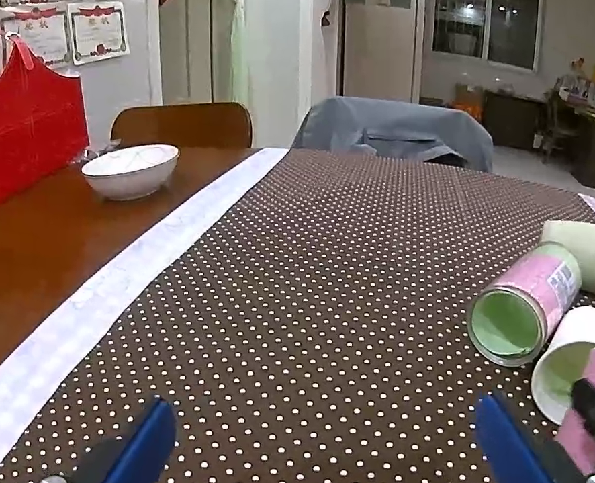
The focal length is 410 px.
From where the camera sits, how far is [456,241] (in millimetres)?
496

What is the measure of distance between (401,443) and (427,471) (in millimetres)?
28

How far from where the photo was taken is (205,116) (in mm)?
1071

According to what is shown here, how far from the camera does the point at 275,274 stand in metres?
0.42

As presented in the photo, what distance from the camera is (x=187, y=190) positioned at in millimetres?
659

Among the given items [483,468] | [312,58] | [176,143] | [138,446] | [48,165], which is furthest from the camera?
[312,58]

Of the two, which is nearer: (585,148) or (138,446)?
(138,446)

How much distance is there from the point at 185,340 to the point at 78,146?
0.80m

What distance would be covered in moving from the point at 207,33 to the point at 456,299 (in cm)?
236.2

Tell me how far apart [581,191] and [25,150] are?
12.837 ft

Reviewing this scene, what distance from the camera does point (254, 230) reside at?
0.52m

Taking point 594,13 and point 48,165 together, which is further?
point 594,13

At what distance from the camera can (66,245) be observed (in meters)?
0.50

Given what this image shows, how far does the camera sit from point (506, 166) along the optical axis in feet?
11.59

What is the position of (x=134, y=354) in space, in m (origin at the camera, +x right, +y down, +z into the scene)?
(-0.136, 0.090, 0.314)

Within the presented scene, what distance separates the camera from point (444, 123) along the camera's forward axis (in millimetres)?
1006

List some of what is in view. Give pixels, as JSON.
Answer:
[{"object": "white bowl", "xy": [129, 170]}]

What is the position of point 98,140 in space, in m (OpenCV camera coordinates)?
(-0.682, -0.359, 1.275)
